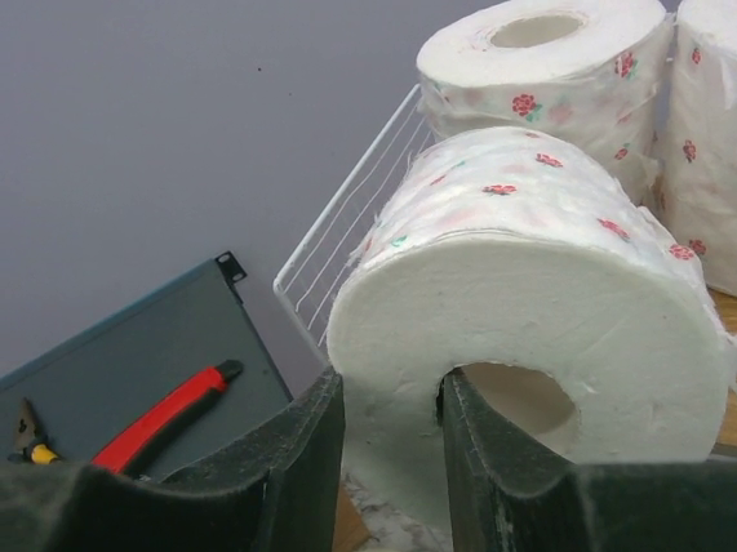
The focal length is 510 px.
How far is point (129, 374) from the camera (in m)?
0.479
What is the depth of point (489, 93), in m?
0.208
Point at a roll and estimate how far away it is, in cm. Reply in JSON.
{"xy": [569, 70], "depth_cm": 19.6}
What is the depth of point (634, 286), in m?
0.109
